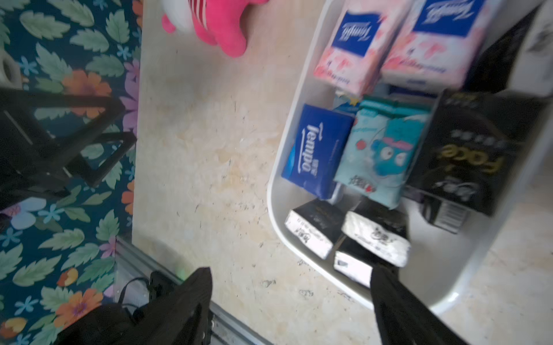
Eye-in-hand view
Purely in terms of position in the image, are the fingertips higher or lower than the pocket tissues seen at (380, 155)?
lower
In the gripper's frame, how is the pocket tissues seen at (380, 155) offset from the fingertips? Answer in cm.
right 7.1 cm, then up 3.2 cm, then forward 7.0 cm
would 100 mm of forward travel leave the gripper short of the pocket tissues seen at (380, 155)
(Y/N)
N
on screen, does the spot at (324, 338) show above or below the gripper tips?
below
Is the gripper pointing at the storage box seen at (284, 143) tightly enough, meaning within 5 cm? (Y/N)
Y
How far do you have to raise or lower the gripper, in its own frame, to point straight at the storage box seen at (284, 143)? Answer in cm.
up 2.7 cm
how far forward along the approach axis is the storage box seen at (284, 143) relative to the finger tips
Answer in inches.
4.3 in
